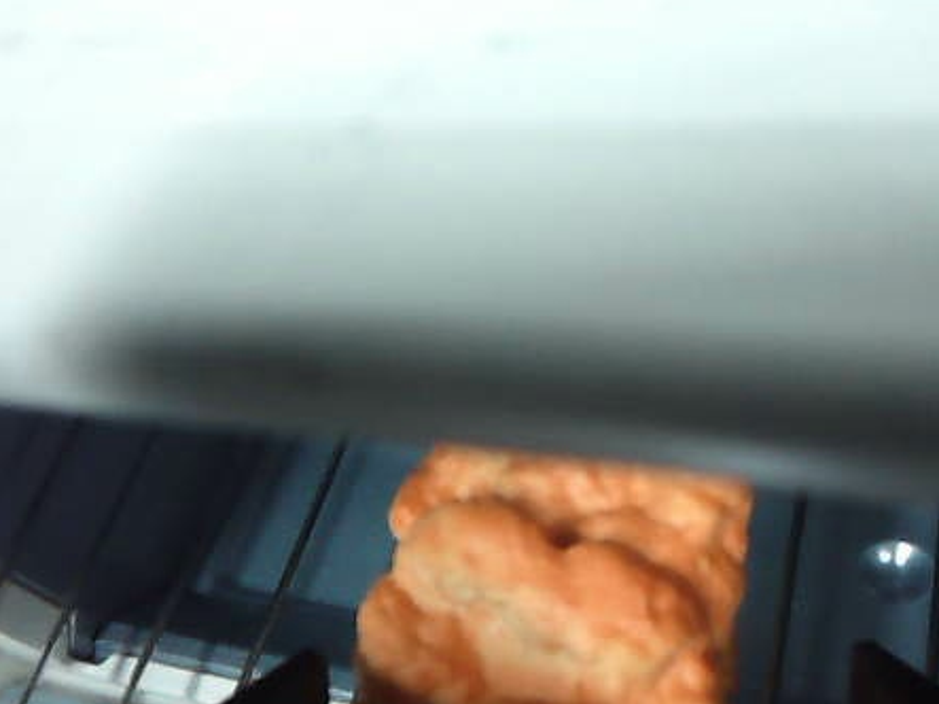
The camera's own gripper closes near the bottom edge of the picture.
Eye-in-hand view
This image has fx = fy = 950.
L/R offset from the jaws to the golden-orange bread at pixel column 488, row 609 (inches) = left by 0.5
